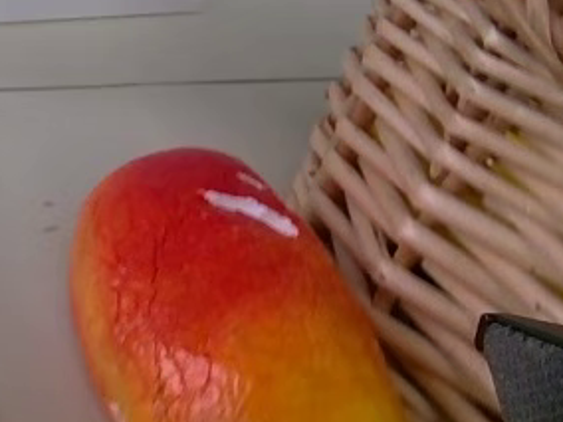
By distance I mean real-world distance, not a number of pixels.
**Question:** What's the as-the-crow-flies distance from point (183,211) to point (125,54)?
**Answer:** About 149 mm.

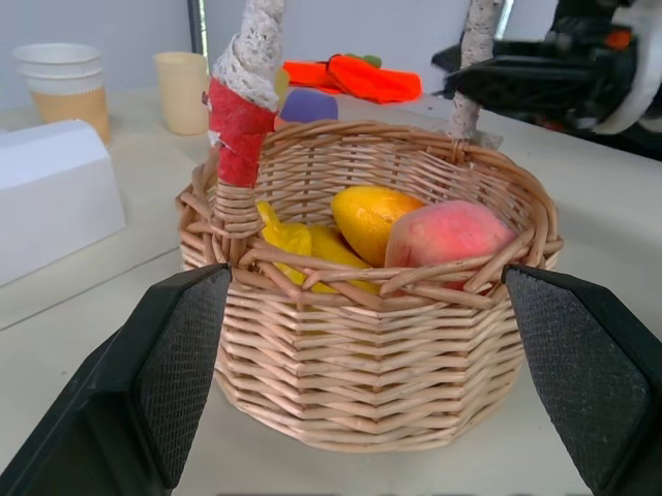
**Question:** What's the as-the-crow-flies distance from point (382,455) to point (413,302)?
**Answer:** About 94 mm.

